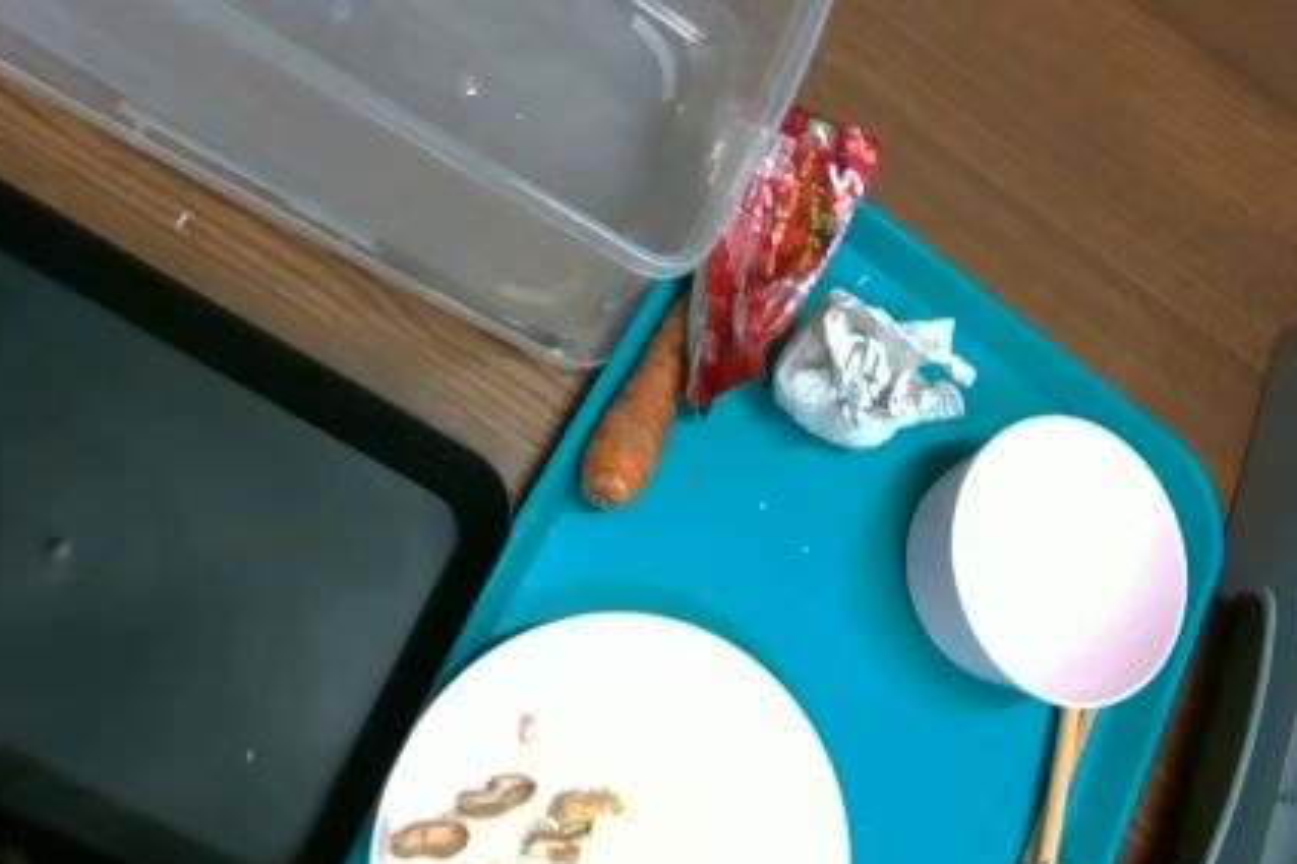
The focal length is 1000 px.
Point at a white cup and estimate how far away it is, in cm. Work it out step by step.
Position in the image: (1048, 554)
Edge pixels: (920, 507), (1181, 603)
Size in pixels = √((1181 - 920)² + (603 - 507)²) = 278 px
Actual size ≈ 11.9 cm
Depth = focal length × actual size / size in pixels = 1000 × 11.9 / 278 = 42.8 cm
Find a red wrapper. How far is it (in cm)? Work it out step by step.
Position in the image: (755, 279)
Edge pixels: (687, 398), (842, 128)
Size in pixels = √((842 - 687)² + (398 - 128)²) = 311 px
Actual size ≈ 13.1 cm
Depth = focal length × actual size / size in pixels = 1000 × 13.1 / 311 = 42.1 cm
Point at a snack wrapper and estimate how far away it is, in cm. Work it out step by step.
Position in the image: (859, 392)
Edge pixels: (785, 352), (961, 401)
Size in pixels = √((961 - 785)² + (401 - 352)²) = 183 px
Actual size ≈ 7.5 cm
Depth = focal length × actual size / size in pixels = 1000 × 7.5 / 183 = 41.0 cm
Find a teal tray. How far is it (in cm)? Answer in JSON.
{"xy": [749, 551], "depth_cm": 41.4}
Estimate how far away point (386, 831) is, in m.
0.352
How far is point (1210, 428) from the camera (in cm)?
50.1
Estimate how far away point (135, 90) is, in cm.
36.2
